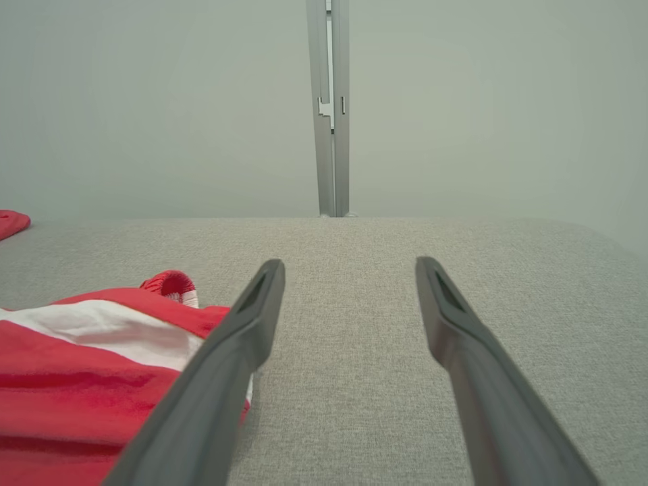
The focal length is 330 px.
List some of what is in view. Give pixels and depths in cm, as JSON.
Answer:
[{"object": "garment", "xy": [40, 378], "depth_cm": 19.6}]

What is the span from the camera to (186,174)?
787mm

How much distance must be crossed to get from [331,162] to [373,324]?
1.760 ft

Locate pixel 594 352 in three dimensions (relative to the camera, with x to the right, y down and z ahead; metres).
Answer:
(0.213, 0.087, 0.248)

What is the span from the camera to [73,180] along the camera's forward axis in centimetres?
81.3

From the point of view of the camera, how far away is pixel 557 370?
0.24 m

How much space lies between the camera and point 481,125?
688 mm

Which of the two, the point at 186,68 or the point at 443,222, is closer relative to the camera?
the point at 443,222

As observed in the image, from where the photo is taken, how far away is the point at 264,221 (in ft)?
1.60

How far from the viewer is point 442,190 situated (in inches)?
30.12

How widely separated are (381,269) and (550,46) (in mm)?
611

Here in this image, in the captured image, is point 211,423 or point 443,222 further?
point 443,222

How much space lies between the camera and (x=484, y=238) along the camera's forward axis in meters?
0.42

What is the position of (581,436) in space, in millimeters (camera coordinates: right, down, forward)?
(160, 120, 194)

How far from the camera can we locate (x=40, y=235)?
47.4 cm

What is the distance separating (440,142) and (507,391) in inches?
28.83

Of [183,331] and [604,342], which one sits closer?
[183,331]

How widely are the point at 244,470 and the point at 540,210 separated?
0.83 m
